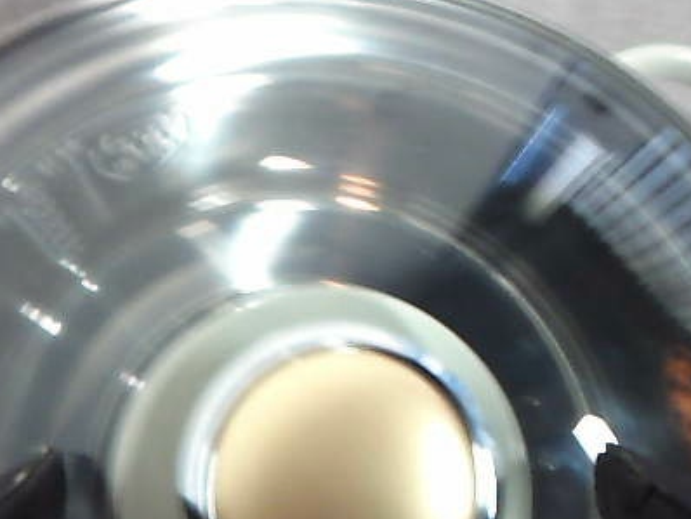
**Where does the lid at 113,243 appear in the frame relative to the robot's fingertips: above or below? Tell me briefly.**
In the frame, the lid at 113,243 is above the robot's fingertips.

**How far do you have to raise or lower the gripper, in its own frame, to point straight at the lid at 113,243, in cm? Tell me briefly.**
Move 2.0 cm up.

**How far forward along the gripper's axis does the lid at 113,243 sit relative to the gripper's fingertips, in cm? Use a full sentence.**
The fingertips would come level with the lid at 113,243 after a forward move of 7.1 cm.

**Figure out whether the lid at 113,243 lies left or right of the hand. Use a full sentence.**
To bring the tool in line with the lid at 113,243, nudge it left.

